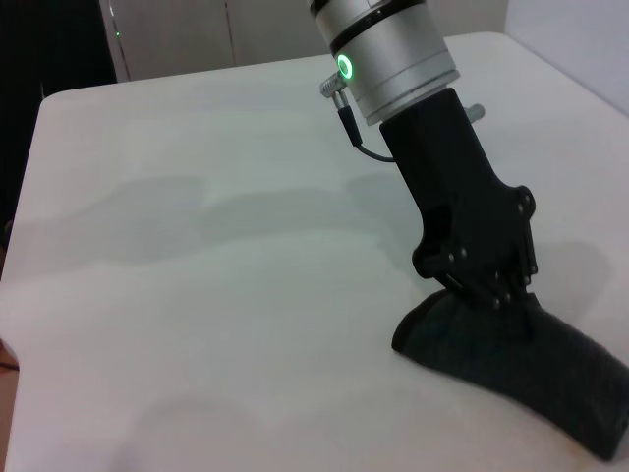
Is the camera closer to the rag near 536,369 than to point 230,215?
Yes

